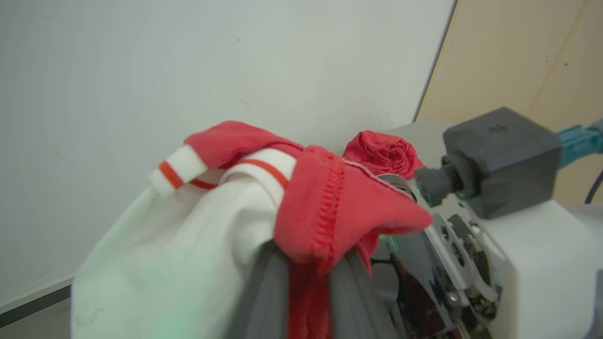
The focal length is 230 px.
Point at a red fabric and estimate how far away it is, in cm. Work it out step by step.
Position in the image: (379, 151)
Opposite edges: (346, 147), (421, 163)
Apparent span = √((421 - 346)² + (163 - 147)²) = 77 px
True span ≈ 18.7 cm
Distance = focal length × true span / apparent span = 230 × 18.7 / 77 = 55.9 cm
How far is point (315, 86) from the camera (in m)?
0.847
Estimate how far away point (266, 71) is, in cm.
68.5
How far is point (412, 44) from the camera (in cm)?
112.7
